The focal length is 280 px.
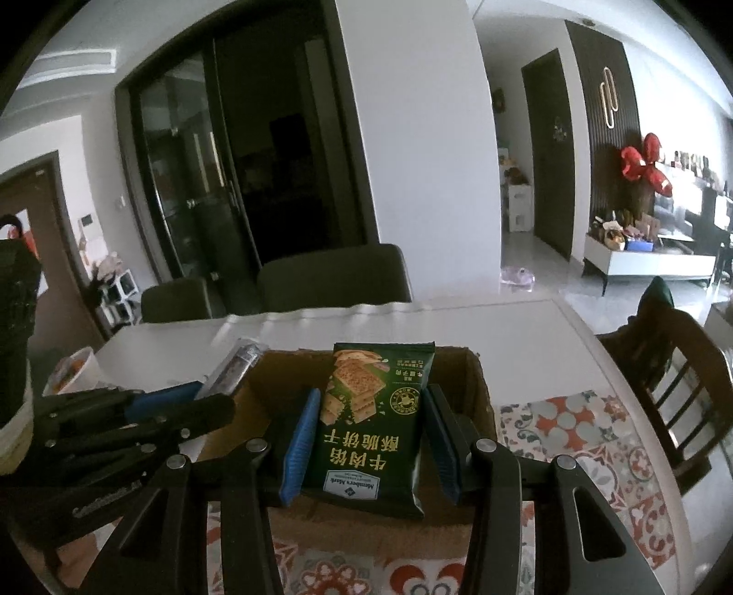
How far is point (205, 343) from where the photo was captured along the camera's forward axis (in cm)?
58.5

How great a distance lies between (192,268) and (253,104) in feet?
3.705

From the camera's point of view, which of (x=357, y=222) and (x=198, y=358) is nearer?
(x=198, y=358)

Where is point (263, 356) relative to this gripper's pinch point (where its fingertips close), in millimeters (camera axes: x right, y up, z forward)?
(-105, -3, 127)

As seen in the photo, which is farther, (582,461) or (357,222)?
(357,222)

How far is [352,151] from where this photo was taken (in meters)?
1.079

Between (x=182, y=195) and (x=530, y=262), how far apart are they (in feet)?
9.309

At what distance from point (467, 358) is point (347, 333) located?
0.338 meters

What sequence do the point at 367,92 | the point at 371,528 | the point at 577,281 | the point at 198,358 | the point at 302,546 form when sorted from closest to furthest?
the point at 371,528 < the point at 302,546 < the point at 198,358 < the point at 367,92 < the point at 577,281

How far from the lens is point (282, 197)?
1.385m

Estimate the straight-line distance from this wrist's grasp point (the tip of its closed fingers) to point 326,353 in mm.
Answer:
111

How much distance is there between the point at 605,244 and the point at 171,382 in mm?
2487

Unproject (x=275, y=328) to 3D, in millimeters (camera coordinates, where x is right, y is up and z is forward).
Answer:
(-208, -29, 591)

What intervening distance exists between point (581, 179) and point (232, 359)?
2.672 meters

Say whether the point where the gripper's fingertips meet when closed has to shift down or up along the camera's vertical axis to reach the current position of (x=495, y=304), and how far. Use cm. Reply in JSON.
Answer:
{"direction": "up", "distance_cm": 5.8}

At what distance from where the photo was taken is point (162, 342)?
2.065ft

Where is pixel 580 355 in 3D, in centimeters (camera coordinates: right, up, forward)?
(33.8, -6.6, 36.2)

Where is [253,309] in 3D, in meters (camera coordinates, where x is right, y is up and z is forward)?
(-0.761, 0.039, 1.718)

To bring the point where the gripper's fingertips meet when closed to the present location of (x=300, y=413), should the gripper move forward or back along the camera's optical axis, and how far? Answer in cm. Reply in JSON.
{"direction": "back", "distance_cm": 3.3}

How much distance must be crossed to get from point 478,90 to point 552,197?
6.652 feet

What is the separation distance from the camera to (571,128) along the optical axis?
1.580 meters

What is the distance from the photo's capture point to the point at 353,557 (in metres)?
0.198

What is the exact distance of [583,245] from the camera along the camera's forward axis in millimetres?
1884

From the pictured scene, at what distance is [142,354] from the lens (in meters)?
0.592

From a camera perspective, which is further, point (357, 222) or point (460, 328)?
point (357, 222)

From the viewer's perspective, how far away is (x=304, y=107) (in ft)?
3.696

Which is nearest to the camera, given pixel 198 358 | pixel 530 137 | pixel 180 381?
pixel 180 381
